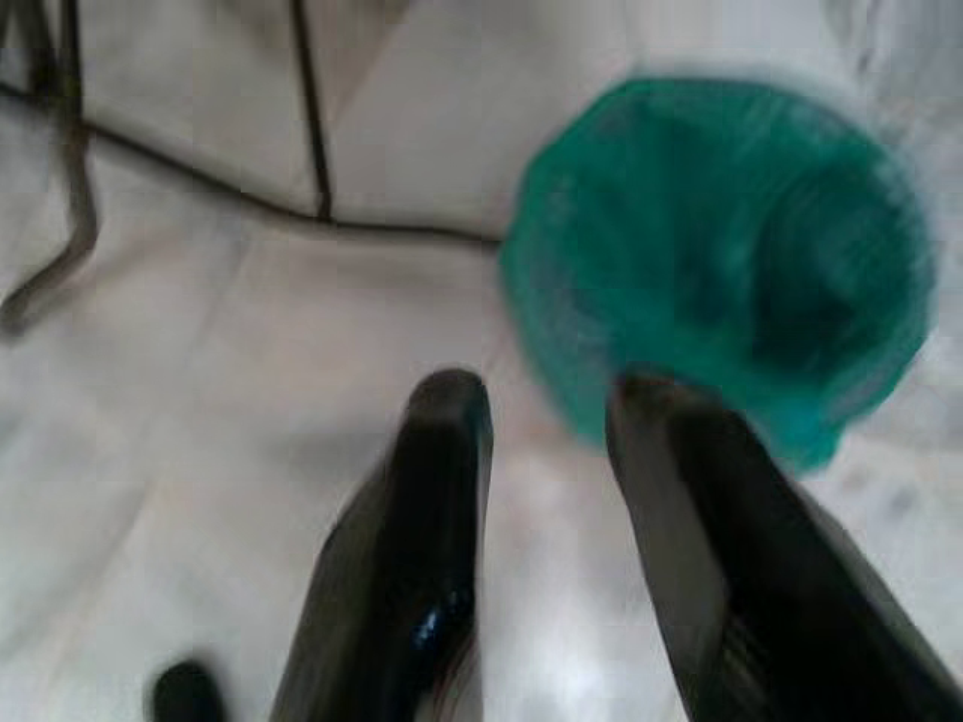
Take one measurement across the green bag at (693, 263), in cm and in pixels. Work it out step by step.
Physical span ≈ 28.6 cm
Edges: (510, 237), (929, 297)
Apparent span = √((929 - 510)² + (297 - 237)²) = 423 px
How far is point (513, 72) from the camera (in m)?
0.830
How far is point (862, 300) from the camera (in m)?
0.438
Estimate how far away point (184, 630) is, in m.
0.636
